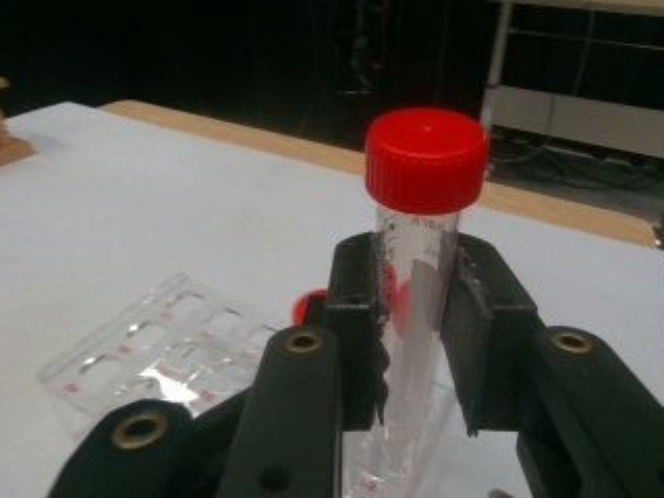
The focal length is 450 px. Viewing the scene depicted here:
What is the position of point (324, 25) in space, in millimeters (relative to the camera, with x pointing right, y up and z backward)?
(-22, 750, -1515)

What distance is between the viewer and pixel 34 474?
0.233 m

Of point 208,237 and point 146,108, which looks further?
point 146,108

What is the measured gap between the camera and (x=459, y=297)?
8.3 cm

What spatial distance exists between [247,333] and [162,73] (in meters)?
1.641

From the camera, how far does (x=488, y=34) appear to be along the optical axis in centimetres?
176.3

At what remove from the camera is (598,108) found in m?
1.446

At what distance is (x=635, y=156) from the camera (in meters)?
1.841

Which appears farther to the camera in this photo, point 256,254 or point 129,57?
point 129,57

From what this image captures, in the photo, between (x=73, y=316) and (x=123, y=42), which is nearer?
(x=73, y=316)

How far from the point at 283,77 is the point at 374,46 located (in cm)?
68.0

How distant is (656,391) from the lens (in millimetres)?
257

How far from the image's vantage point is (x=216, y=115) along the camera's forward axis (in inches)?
68.19

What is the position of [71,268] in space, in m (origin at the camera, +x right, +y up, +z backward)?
(-0.203, -0.015, -0.368)

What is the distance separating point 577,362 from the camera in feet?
0.203

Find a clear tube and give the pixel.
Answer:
(416, 281)

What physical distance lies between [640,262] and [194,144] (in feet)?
1.638

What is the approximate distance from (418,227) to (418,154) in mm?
14
